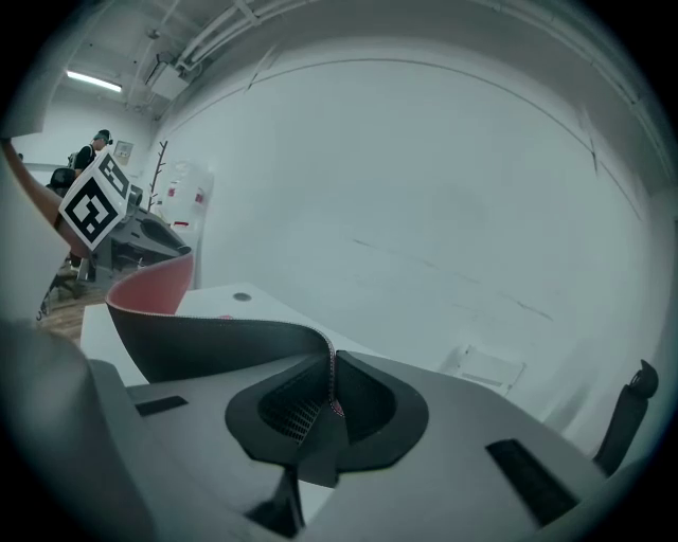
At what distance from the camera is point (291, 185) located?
673mm

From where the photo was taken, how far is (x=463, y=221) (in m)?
0.476

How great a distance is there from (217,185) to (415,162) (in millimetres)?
1161

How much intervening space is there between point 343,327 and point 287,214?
1.840 ft

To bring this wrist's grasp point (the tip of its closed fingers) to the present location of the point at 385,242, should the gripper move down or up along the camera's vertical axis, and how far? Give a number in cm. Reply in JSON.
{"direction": "up", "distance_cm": 15.9}

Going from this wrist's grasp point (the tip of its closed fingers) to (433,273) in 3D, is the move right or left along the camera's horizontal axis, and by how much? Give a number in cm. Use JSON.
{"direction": "right", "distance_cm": 35.3}

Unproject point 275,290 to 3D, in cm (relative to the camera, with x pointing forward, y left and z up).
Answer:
(74.5, 30.0, -9.3)

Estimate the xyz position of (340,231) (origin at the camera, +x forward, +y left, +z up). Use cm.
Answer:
(62.3, -1.1, 15.9)

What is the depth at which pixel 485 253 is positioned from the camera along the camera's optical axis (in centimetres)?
45.7

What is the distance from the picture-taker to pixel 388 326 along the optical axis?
1.945 feet

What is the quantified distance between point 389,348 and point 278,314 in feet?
1.477

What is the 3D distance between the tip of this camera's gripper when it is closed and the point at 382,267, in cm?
51.4

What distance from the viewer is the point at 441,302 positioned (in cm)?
52.5

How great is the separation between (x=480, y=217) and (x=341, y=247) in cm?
54.2

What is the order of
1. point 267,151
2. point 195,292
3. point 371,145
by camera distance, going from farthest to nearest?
1. point 267,151
2. point 371,145
3. point 195,292

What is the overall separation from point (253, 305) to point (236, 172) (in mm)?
836

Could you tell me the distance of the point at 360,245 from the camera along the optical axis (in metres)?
0.604

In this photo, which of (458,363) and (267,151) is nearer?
(458,363)

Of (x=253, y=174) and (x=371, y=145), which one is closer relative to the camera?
(x=371, y=145)

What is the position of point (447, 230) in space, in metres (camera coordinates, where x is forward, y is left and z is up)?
(0.499, -0.393, 0.148)

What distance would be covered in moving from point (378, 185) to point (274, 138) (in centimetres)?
63.9

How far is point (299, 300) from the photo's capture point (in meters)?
0.708

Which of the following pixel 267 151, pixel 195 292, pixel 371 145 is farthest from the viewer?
pixel 267 151

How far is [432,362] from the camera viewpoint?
21.39 inches

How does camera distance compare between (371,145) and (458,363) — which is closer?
(458,363)

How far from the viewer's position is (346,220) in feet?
2.009

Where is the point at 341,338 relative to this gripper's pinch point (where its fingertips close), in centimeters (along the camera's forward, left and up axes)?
(38.2, -1.9, -16.1)
